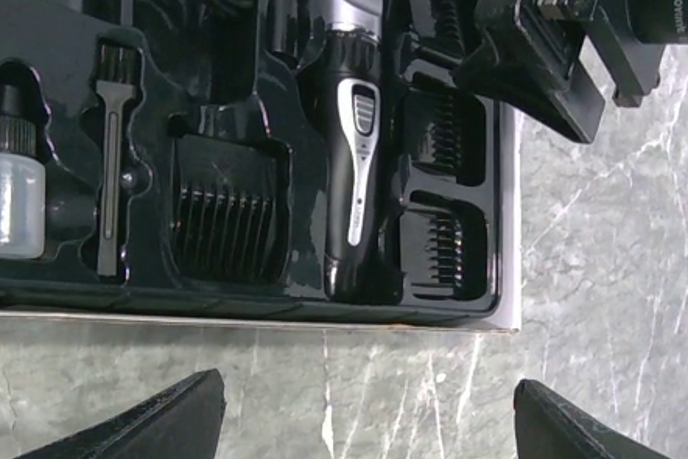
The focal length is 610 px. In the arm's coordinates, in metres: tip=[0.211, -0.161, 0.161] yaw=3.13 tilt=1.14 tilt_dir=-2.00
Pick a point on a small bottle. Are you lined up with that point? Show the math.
Small bottle: pixel (5, 168)
Where the gripper would land if lowered vertically: (144, 380)
Gap right in the picture: about -0.065 m
Gap up in the picture: about 0.065 m
Picture right, in the arm's axes = (cos(yaw), sin(yaw)) = (cos(3.13), sin(3.13)) = (-1.000, 0.012)
Picture up, in the arm's axes = (-sin(yaw), cos(yaw)) = (-0.012, -1.000)
Move = gap right * picture right + gap up * picture up = -0.065 * (-1.000, 0.012) + 0.065 * (-0.012, -1.000) = (0.064, -0.066) m
Target = tip + move = (0.211, -0.161) + (0.064, -0.066) = (0.275, -0.227) m
Length of the move = sqrt(0.064^2 + (-0.066)^2) = 0.092 m
Lined up (within 0.02 m)? 0.092 >= 0.02, so no
